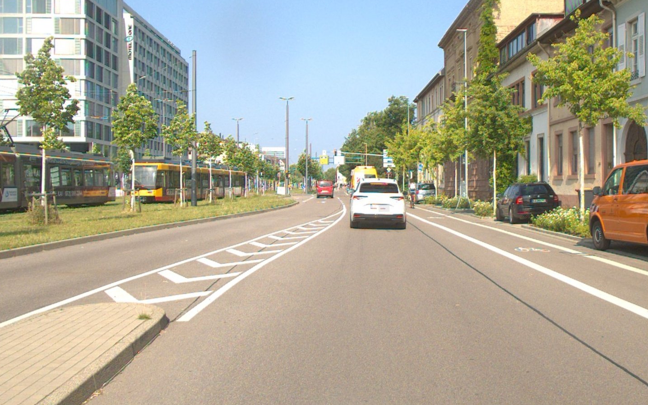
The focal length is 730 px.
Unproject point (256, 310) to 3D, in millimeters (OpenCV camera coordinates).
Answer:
(-831, 1269, 9077)

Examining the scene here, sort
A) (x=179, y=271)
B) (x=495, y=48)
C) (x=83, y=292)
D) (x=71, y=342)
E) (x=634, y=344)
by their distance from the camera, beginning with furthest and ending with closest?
(x=495, y=48), (x=179, y=271), (x=83, y=292), (x=634, y=344), (x=71, y=342)

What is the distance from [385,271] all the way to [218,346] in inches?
260

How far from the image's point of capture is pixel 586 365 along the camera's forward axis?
6203 millimetres

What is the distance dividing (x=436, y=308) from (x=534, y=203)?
18207mm

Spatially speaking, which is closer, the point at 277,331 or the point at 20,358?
the point at 20,358

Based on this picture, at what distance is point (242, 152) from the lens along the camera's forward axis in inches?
2891

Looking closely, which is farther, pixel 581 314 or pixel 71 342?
pixel 581 314

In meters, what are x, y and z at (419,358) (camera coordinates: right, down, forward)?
(0.85, 1.33, 6.51)

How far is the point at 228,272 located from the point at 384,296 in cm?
370

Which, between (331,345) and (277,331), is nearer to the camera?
(331,345)

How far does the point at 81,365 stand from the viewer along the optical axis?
5.82m

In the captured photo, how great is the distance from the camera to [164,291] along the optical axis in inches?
414

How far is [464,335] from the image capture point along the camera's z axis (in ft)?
24.7

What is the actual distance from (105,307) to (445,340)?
4314 millimetres

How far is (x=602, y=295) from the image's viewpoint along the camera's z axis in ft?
34.1

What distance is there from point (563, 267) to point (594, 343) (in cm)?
707

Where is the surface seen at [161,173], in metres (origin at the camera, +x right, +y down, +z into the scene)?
(-12.15, -2.12, 55.47)

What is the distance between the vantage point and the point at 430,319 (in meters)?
8.46

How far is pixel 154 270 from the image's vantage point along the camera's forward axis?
1317 centimetres

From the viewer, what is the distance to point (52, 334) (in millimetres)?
6981

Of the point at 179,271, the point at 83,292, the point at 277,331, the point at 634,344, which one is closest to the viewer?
the point at 634,344

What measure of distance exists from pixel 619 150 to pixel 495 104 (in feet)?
21.1
